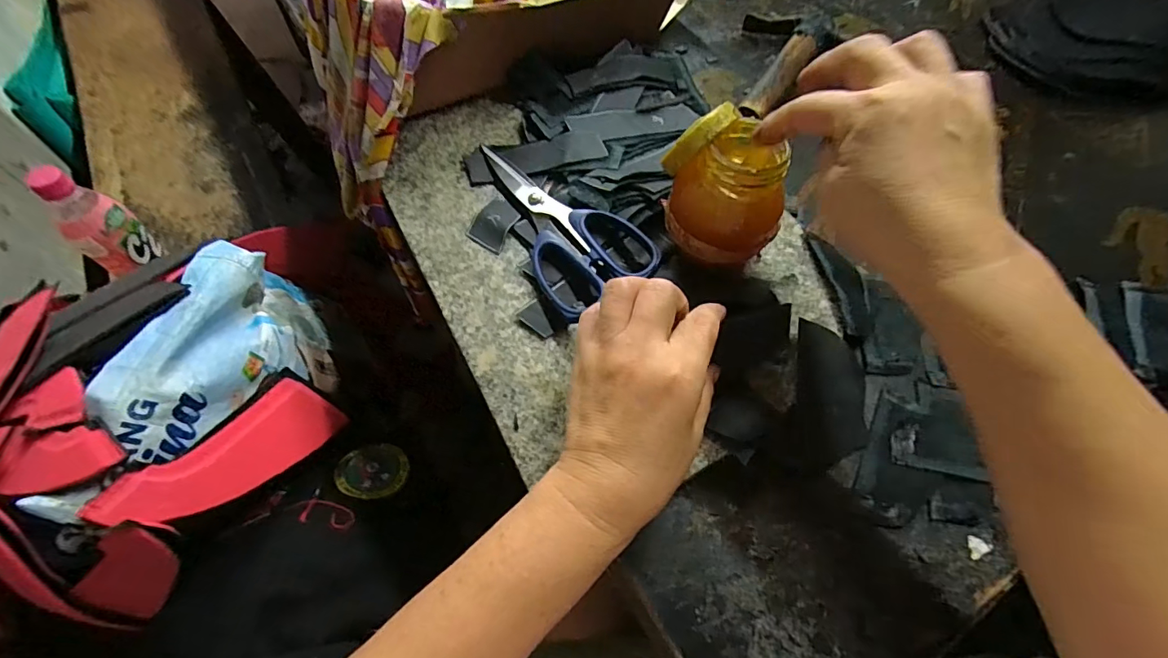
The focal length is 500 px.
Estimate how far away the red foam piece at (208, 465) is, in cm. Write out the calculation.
Edge pixels: (102, 526), (320, 395)
Real size parallel to the image plane ≈ 21.4 cm
Apparent size = √((320 - 102)² + (526 - 395)²) = 254 px
Depth = focal length · real size / apparent size = 500 · 21.4 / 254 = 42.1 cm
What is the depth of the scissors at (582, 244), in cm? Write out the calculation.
Edge pixels: (480, 146), (581, 314)
Real size parallel to the image plane ≈ 14.5 cm
Apparent size = √((581 - 480)² + (314 - 146)²) = 196 px
Depth = focal length · real size / apparent size = 500 · 14.5 / 196 = 37.0 cm
